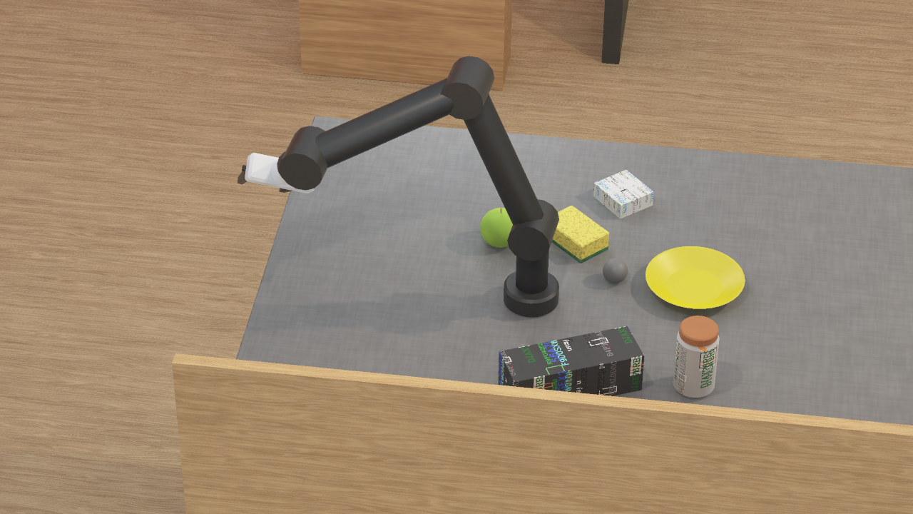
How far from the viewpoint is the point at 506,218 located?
3.694m

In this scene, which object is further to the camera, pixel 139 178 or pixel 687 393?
pixel 139 178

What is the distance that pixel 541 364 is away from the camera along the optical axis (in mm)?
3402

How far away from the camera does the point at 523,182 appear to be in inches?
136.72

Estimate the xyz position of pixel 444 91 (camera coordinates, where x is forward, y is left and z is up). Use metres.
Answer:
(3.372, 0.017, 0.242)

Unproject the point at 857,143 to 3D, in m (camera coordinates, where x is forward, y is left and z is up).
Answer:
(5.412, -0.939, 0.266)

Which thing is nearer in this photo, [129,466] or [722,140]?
[129,466]

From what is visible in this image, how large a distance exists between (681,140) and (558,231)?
5.767ft

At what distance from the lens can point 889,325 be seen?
3.583m

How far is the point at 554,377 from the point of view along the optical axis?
3391mm

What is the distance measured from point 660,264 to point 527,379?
0.405 m

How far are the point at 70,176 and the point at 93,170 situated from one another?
0.054 meters

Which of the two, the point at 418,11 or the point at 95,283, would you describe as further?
the point at 418,11

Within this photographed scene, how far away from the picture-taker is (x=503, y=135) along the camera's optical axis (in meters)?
3.431

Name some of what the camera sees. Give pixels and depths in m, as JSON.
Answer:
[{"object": "ball", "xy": [615, 270], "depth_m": 3.633}, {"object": "jar", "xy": [696, 357], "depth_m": 3.392}]

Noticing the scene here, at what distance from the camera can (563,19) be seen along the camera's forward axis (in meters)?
5.817

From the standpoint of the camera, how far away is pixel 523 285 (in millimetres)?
3577

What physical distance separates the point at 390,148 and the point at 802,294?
0.761 metres
